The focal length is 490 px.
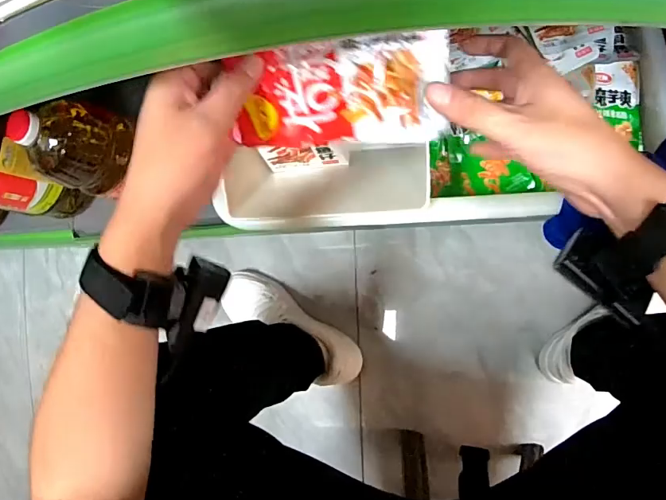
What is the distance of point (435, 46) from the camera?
294mm

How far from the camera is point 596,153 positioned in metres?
0.233

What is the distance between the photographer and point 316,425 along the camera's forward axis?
0.786 metres

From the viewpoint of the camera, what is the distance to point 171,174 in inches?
10.58

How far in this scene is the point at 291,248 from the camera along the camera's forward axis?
80.7 cm

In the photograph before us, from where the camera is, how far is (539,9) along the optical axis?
0.571 feet

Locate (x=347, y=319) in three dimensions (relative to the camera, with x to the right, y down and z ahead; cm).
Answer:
(2.3, 11.1, 78.1)

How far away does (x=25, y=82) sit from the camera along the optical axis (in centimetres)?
23.0

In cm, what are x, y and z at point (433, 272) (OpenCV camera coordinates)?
(15.5, 3.6, 75.2)

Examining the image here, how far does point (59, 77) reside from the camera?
0.751ft

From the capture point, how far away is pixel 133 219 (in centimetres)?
27.3
